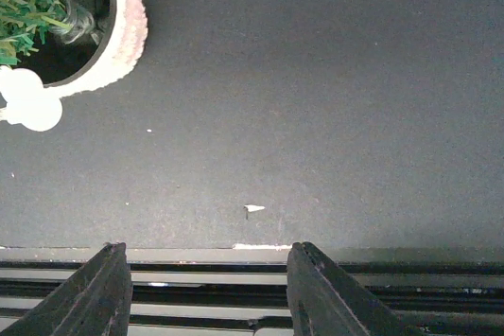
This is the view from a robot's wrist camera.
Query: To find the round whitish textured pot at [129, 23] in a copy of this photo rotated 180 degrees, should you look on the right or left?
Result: right
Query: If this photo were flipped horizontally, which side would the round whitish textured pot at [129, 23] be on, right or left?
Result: right
